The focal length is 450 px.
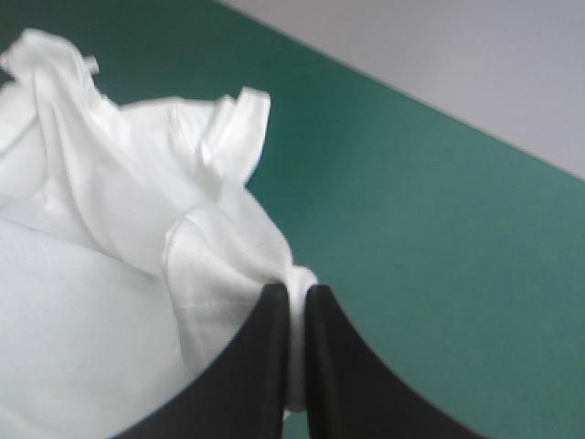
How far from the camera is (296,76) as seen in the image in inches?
26.59

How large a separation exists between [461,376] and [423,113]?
0.357 meters

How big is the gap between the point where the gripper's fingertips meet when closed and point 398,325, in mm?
414

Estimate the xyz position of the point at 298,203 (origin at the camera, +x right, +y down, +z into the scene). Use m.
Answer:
(0.008, 0.006, 0.570)

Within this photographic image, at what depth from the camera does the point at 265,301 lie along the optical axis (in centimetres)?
10.6

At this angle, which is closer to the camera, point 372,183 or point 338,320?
point 338,320

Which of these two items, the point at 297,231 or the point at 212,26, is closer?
the point at 297,231

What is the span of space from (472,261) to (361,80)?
0.309 m

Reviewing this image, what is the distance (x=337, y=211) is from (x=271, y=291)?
0.461m

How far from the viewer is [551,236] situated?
1.873 ft

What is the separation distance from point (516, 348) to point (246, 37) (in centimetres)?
56.2

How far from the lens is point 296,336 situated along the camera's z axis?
114 millimetres

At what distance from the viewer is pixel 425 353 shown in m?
0.491

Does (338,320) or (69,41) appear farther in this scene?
(69,41)

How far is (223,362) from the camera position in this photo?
81mm

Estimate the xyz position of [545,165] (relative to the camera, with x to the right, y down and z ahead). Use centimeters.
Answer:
(34.8, -4.6, 62.5)

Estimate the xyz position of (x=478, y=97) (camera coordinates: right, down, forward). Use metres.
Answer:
(0.272, -0.148, 0.663)

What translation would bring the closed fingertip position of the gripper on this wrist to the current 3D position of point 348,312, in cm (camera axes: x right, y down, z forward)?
(6.2, 9.5, 38.5)

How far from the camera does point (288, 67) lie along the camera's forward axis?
2.242 ft

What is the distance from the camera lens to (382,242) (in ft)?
1.811

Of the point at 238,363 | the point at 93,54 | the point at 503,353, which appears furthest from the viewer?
the point at 93,54

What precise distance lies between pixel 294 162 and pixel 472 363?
315 mm

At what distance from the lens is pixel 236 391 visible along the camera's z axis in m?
0.071

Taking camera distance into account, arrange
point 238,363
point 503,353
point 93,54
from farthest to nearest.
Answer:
point 93,54 > point 503,353 > point 238,363

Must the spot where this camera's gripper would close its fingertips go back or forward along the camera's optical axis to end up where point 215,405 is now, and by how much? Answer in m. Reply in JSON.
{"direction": "back", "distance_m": 0.055}

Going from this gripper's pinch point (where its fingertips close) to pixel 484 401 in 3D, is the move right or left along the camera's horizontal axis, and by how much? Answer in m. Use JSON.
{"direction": "right", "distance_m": 0.198}

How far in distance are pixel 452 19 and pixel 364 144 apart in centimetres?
29.1
